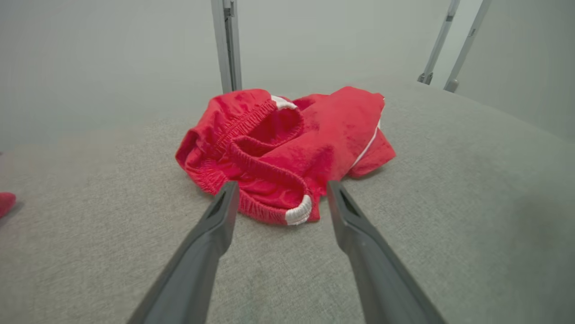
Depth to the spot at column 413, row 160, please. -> 0.256 m
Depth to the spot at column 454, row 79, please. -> 0.895 m
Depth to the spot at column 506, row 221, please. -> 0.201 m
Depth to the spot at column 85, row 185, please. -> 0.206 m
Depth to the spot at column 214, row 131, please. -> 0.188 m
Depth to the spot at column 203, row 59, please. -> 0.583 m
